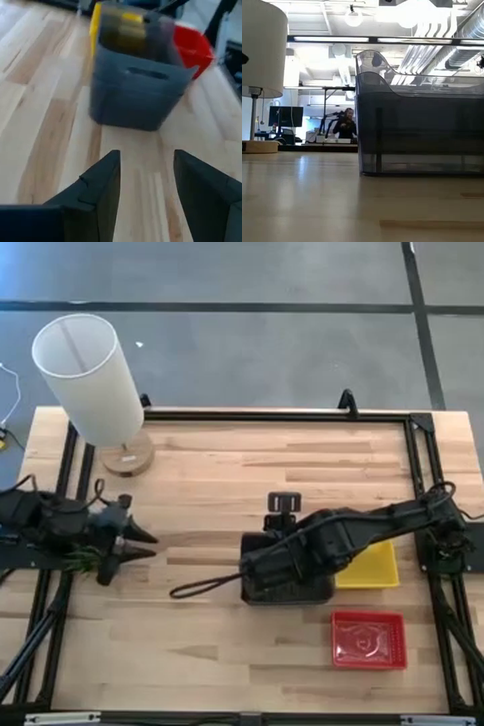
**Question:** What depth does the camera see the grey baskets at (135, 97) at?
Options: 75.6cm | 48.3cm | 30.9cm | 19.8cm
**Answer:** 30.9cm

**Question:** What depth does the camera see the spot at (204, 196) at?
Options: 2.2cm | 4.0cm | 7.3cm
**Answer:** 7.3cm

**Question:** What depth does the camera see the spot at (58, 40) at?
Options: 24.3cm | 51.6cm | 35.4cm | 16.6cm
**Answer:** 51.6cm

**Question:** What depth does the camera see the spot at (218, 52) at?
Options: 133.3cm | 65.4cm
**Answer:** 65.4cm

**Question:** What depth does the camera see the spot at (64, 108) at?
Options: 36.3cm | 53.1cm
**Answer:** 36.3cm

**Question:** What depth does the camera see the spot at (144, 25) at?
Options: 43.5cm | 90.2cm | 21.0cm
**Answer:** 43.5cm

**Question:** Tell me the distance between the spot at (144, 25) and the grey baskets at (135, 97).
Options: 20.5cm | 10.1cm
**Answer:** 20.5cm

**Question:** Say how far the spot at (64, 108) is from the spot at (204, 196).
Options: 49.0cm | 31.8cm
**Answer:** 31.8cm

